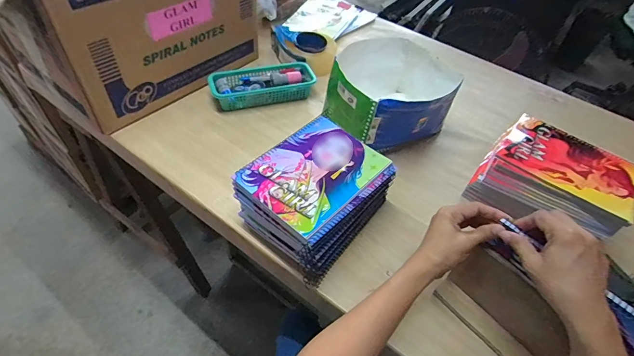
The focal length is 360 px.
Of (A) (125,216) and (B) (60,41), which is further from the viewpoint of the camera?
(A) (125,216)

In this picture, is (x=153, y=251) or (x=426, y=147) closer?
(x=426, y=147)

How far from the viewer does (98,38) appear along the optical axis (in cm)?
60.7

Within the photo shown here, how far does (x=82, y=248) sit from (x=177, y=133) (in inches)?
47.34

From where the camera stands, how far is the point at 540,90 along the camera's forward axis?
40.03 inches

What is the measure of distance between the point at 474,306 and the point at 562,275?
0.196 metres

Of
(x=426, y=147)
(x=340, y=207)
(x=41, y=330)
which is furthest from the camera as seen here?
(x=41, y=330)

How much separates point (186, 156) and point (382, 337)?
18.87 inches

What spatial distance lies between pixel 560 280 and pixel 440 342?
0.205m

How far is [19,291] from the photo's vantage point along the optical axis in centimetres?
143.9

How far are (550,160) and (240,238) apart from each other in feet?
1.765

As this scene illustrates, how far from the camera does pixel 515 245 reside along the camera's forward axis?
0.426 meters

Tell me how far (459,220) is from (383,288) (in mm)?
135

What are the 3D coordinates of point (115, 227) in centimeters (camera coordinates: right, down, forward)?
(-91.6, 22.7, 163.8)

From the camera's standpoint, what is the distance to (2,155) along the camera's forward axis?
6.405 ft

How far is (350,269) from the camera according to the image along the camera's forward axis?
22.19 inches

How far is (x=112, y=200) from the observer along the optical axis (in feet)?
4.343

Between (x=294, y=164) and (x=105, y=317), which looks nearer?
(x=294, y=164)

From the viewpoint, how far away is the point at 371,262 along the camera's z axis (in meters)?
0.574

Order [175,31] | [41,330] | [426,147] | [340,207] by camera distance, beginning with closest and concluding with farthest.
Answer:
[340,207] < [175,31] < [426,147] < [41,330]

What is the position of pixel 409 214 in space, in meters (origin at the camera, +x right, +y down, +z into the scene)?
(0.167, 0.067, 0.651)

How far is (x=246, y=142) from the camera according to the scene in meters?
0.732

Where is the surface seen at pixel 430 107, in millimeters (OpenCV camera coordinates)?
(208, -130, 658)
